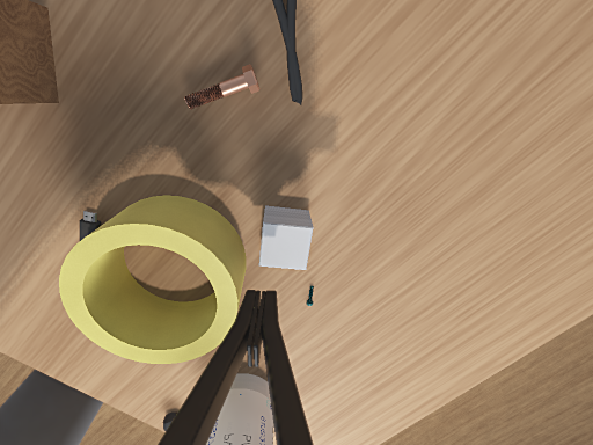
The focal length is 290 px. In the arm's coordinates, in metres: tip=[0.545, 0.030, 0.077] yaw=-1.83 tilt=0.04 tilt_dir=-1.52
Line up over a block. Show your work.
Block: pixel (285, 238)
Going straight down, the gripper lands at: (266, 249)
Offset right in the picture: about 0.013 m
Offset up in the picture: about 0.007 m
Picture right, in the arm's axes = (cos(yaw), sin(yaw)) = (cos(-1.83), sin(-1.83)) = (-0.256, -0.967)
Picture up, in the arm's axes = (-sin(yaw), cos(yaw)) = (0.967, -0.256)
Move = offset right * picture right + offset up * picture up = 0.013 * (-0.256, -0.967) + 0.007 * (0.967, -0.256) = (0.003, -0.014) m
Goal = tip + move = (0.545, 0.030) + (0.003, -0.014) = (0.548, 0.016) m
Distance to move = sqrt(0.003^2 + (-0.014)^2) = 0.014 m
Already lined up (within 0.02 m)? 0.014 < 0.02, so yes
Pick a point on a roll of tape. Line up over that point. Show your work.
Roll of tape: pixel (136, 308)
Going straight down, the gripper lands at: (266, 249)
Offset right in the picture: about -0.093 m
Offset up in the picture: about -0.052 m
Picture right, in the arm's axes = (cos(yaw), sin(yaw)) = (cos(-1.83), sin(-1.83)) = (-0.256, -0.967)
Picture up, in the arm's axes = (-sin(yaw), cos(yaw)) = (0.967, -0.256)
Move = offset right * picture right + offset up * picture up = -0.093 * (-0.256, -0.967) + (-0.052) * (0.967, -0.256) = (-0.026, 0.103) m
Goal = tip + move = (0.545, 0.030) + (-0.026, 0.103) = (0.519, 0.133) m
Distance to move = sqrt((-0.026)^2 + 0.103^2) = 0.106 m
Already lined up (within 0.02 m)? 0.106 >= 0.02, so no
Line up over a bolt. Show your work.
Bolt: pixel (310, 296)
Going straight down, the gripper lands at: (266, 249)
Offset right in the picture: about 0.034 m
Offset up in the picture: about -0.056 m
Picture right, in the arm's axes = (cos(yaw), sin(yaw)) = (cos(-1.83), sin(-1.83)) = (-0.256, -0.967)
Picture up, in the arm's axes = (-sin(yaw), cos(yaw)) = (0.967, -0.256)
Move = offset right * picture right + offset up * picture up = 0.034 * (-0.256, -0.967) + (-0.056) * (0.967, -0.256) = (-0.063, -0.019) m
Goal = tip + move = (0.545, 0.030) + (-0.063, -0.019) = (0.482, 0.011) m
Distance to move = sqrt((-0.063)^2 + (-0.019)^2) = 0.066 m
Already lined up (within 0.02 m)? 0.066 >= 0.02, so no
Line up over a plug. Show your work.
Plug: pixel (88, 224)
Going straight down, the gripper lands at: (266, 249)
Offset right in the picture: about -0.119 m
Offset up in the picture: about 0.007 m
Picture right, in the arm's axes = (cos(yaw), sin(yaw)) = (cos(-1.83), sin(-1.83)) = (-0.256, -0.967)
Picture up, in the arm's axes = (-sin(yaw), cos(yaw)) = (0.967, -0.256)
Move = offset right * picture right + offset up * picture up = -0.119 * (-0.256, -0.967) + 0.007 * (0.967, -0.256) = (0.037, 0.113) m
Goal = tip + move = (0.545, 0.030) + (0.037, 0.113) = (0.582, 0.143) m
Distance to move = sqrt(0.037^2 + 0.113^2) = 0.119 m
Already lined up (within 0.02 m)? 0.119 >= 0.02, so no
